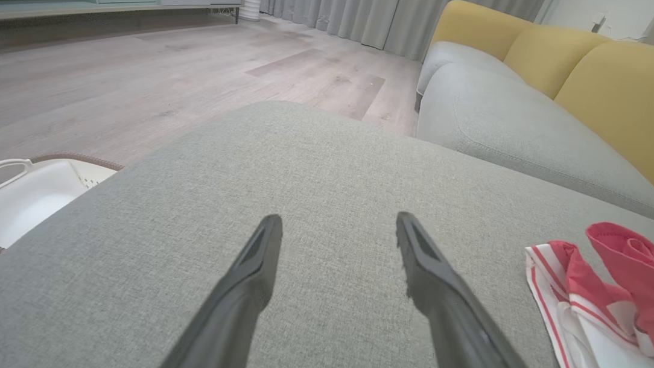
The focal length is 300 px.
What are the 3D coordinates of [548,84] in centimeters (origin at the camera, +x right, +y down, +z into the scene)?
(119.4, -54.1, 153.3)

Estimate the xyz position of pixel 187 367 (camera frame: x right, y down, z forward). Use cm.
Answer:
(-2.6, 3.4, 5.3)

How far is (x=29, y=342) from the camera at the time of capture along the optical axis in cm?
15.4

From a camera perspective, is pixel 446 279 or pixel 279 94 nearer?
pixel 446 279

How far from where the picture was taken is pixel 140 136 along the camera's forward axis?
0.976m

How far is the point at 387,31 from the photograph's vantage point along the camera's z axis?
354.2 cm

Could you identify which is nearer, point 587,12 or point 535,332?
point 535,332

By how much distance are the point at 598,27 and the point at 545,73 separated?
71.3 cm

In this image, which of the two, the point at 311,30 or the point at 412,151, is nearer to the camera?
the point at 412,151

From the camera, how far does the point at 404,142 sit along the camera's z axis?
17.70 inches

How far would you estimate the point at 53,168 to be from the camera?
22.50 inches

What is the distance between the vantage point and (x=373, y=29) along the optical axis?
357.0cm

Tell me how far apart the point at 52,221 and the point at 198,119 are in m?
1.010

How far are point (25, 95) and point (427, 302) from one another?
1.506m

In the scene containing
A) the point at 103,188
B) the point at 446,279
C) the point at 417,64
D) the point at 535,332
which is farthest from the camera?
the point at 417,64

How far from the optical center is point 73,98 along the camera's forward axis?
109.3cm

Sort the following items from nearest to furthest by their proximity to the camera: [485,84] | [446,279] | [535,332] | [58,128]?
1. [446,279]
2. [535,332]
3. [58,128]
4. [485,84]

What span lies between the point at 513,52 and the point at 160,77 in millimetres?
2515

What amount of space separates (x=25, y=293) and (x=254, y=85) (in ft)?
5.069

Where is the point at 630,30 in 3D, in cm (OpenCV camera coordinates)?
(167.3, -85.3, 150.0)

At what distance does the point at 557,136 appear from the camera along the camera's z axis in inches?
28.50

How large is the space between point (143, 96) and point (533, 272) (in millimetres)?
1417

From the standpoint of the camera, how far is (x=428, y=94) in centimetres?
144.8
